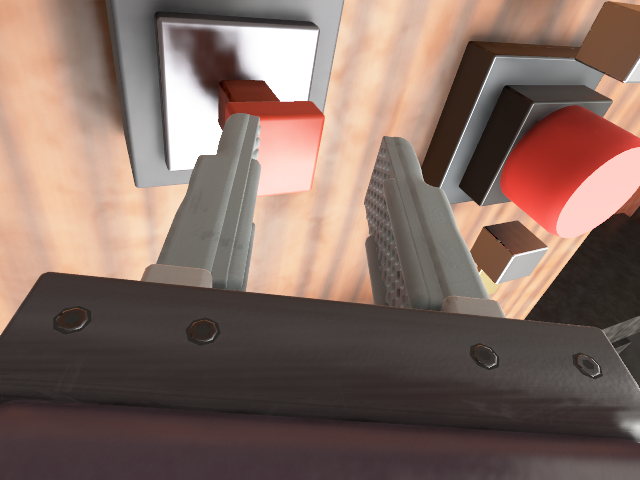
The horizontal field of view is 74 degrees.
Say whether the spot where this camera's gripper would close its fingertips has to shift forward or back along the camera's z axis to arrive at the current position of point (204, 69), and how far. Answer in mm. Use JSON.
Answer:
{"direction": "forward", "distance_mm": 31}

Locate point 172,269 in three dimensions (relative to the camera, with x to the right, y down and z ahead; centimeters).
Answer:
(-2.8, 0.6, 8.0)

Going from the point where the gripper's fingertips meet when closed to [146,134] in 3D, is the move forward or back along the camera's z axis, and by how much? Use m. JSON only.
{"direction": "forward", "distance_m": 0.049}

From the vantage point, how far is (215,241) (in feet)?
0.293

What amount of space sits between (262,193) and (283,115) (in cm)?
3.4

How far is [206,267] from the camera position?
83 millimetres

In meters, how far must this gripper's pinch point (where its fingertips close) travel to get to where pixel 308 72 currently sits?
0.073

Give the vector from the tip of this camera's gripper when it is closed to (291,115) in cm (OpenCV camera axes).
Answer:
(-0.9, -1.8, 0.6)

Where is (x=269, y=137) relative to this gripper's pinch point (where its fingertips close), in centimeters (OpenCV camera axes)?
(-1.7, -1.0, 0.7)

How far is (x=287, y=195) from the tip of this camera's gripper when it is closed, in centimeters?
18.5

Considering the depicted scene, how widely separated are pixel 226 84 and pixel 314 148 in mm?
52

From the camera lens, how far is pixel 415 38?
0.289 metres

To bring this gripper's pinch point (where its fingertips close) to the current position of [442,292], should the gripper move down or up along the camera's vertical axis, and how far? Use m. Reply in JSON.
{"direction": "down", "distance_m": 0.039}

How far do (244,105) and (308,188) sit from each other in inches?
1.74

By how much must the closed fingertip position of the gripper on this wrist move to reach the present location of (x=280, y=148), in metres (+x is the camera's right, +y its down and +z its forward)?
(-0.014, -0.007, 0.012)

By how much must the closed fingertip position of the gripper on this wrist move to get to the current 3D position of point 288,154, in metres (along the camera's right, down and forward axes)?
(-0.011, -0.006, 0.016)

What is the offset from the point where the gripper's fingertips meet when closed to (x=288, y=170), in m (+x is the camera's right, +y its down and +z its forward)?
(-0.011, 0.000, 0.021)

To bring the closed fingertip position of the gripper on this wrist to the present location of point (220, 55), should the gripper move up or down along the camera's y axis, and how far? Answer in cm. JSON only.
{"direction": "up", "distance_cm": 5.0}

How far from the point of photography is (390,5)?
10.47 inches

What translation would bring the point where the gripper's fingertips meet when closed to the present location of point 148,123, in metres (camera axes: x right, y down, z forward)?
(-0.078, -0.026, 0.046)
